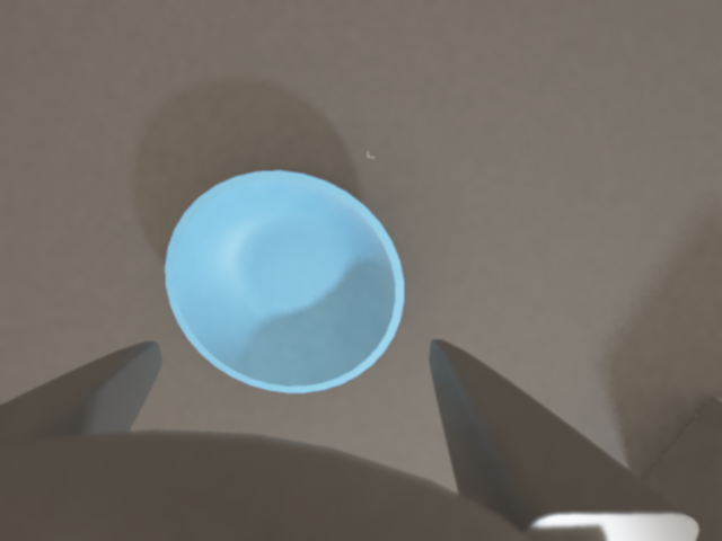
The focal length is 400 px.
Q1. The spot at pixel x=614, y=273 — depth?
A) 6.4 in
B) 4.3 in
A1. A

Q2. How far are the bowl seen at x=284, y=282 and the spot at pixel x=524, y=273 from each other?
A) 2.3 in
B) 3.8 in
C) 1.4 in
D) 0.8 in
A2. B

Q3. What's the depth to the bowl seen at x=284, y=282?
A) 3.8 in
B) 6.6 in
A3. B

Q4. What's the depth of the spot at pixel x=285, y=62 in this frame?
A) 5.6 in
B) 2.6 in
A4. A

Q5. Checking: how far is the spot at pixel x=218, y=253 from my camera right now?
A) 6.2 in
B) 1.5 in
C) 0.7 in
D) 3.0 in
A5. A

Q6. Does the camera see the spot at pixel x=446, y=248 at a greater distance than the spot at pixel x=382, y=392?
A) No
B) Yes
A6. A

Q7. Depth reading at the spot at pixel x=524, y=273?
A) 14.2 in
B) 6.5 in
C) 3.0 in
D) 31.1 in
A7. B

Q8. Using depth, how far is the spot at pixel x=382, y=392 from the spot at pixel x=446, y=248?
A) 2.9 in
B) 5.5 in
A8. A

